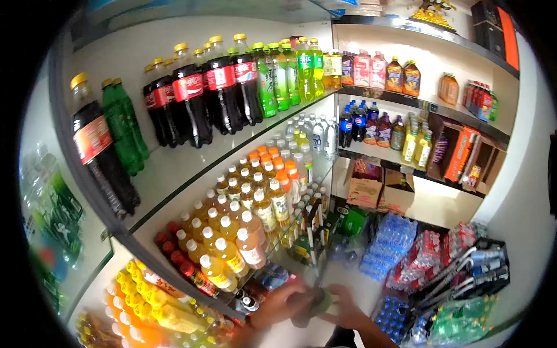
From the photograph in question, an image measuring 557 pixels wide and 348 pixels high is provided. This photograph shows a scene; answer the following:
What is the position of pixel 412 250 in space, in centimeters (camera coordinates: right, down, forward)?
(101.3, 63.5, 113.3)

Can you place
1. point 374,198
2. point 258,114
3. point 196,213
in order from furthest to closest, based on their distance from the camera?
point 374,198
point 196,213
point 258,114

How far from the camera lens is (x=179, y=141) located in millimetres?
385

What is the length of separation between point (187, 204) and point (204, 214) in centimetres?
8.2

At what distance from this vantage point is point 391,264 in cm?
118.5

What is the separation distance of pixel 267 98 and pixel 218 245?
0.424 m

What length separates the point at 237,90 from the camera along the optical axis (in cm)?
36.5

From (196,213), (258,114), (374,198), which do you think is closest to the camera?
(258,114)

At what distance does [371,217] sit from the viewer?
1.775 meters

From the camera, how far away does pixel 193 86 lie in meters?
0.282

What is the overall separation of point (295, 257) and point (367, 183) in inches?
33.98

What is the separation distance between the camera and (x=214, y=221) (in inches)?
21.50

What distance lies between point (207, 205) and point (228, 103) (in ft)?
1.342

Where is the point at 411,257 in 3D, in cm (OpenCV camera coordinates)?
(100.4, 69.1, 111.7)

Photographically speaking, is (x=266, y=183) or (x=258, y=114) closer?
(x=258, y=114)

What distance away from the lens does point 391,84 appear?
756 mm

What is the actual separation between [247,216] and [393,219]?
106.9 centimetres

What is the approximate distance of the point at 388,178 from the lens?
3.835ft

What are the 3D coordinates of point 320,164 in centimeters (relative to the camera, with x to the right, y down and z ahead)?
(18.1, -6.2, 109.6)

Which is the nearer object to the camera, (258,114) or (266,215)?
(258,114)

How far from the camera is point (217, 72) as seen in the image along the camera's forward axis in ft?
1.015

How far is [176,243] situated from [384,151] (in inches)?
50.15
